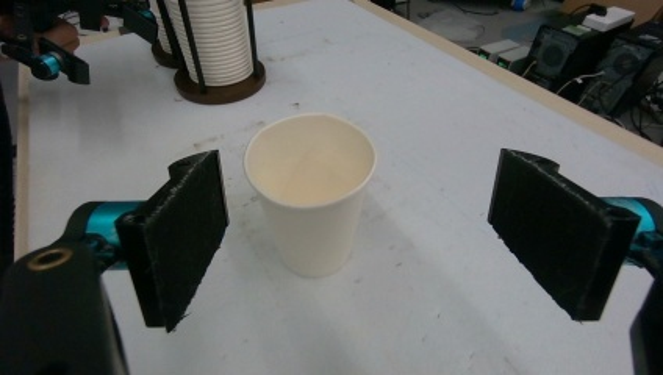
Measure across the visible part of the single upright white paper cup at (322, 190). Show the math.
Real size: about 9.6 cm
Opposite edges: (291, 117), (349, 254)
Size in the image = sqrt((349 - 291)^2 + (254 - 117)^2) = 149 px
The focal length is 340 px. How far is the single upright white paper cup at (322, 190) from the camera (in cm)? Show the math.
Distance from the camera = focal length * real size / size in the image = 340 * 9.6 / 149 = 21.9 cm
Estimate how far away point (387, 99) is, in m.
0.39
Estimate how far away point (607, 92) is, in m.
1.35
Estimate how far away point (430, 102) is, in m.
0.39
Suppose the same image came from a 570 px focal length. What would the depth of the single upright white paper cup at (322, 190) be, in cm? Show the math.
Distance from the camera = focal length * real size / size in the image = 570 * 9.6 / 149 = 36.7 cm
